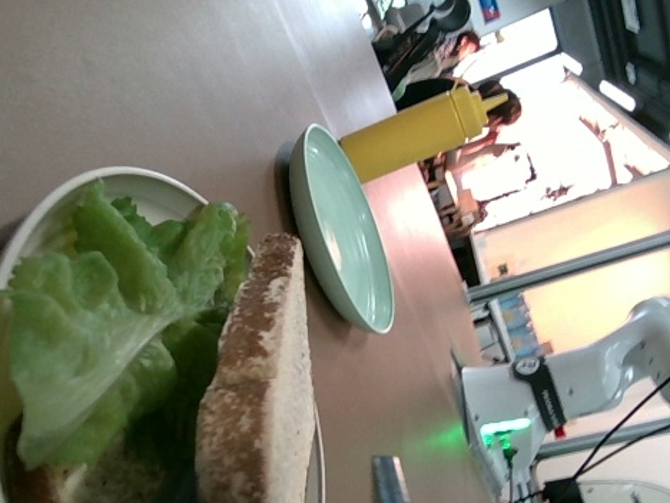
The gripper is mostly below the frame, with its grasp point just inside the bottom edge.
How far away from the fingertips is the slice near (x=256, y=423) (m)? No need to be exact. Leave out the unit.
0.04
